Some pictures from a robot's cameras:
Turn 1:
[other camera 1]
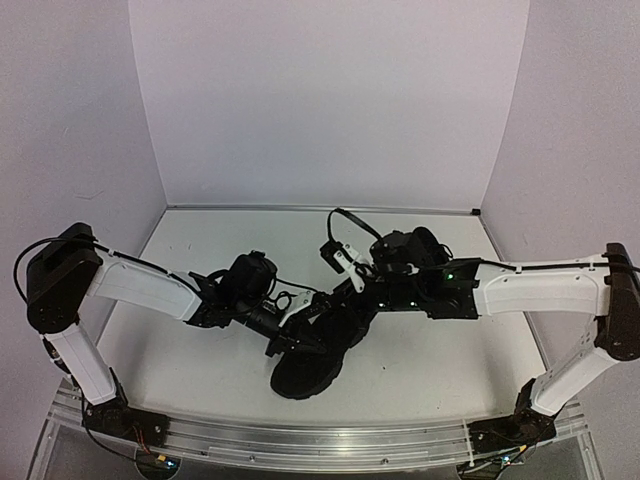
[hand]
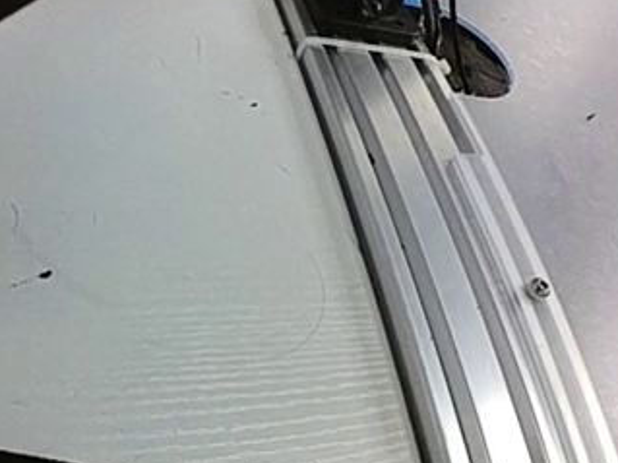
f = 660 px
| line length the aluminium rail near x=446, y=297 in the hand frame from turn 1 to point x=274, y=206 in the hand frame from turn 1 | 8.5 centimeters. |
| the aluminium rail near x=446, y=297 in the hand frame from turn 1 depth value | 28.0 centimeters. |
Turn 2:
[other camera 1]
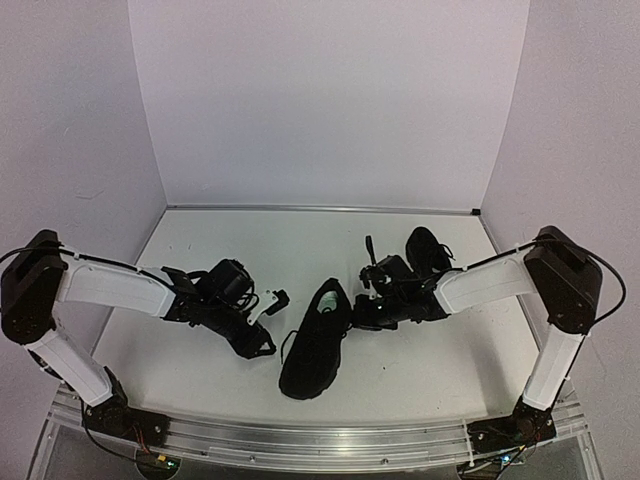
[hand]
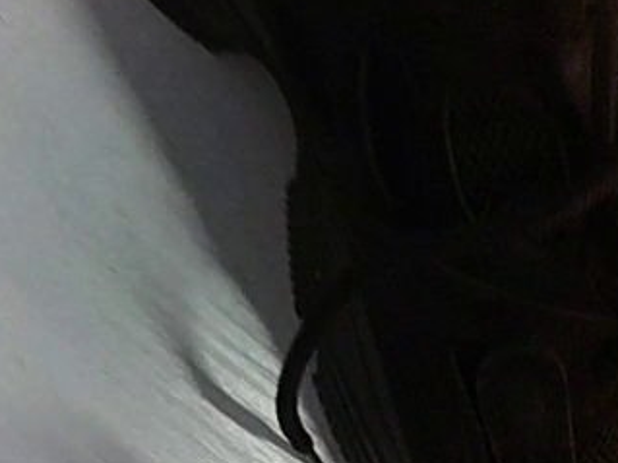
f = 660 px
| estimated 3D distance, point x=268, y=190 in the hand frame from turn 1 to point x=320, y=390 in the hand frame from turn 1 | 9.7 centimeters. |
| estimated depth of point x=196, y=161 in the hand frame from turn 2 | 16.3 centimeters. |
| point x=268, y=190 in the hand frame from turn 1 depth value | 29.7 centimeters. |
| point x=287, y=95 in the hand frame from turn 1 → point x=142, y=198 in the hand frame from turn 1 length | 11.3 centimeters. |
